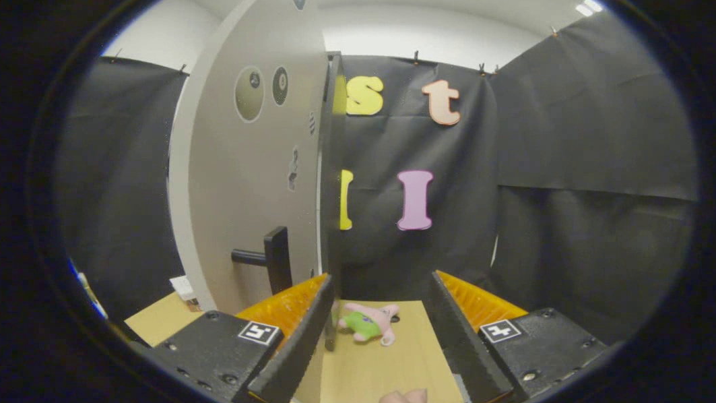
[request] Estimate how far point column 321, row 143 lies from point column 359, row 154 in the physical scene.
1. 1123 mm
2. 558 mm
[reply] 2
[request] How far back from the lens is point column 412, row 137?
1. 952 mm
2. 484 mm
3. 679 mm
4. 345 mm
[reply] 1
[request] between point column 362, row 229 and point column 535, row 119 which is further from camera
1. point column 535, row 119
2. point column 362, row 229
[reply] 2
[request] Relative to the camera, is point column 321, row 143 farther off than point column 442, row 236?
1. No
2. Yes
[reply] 1
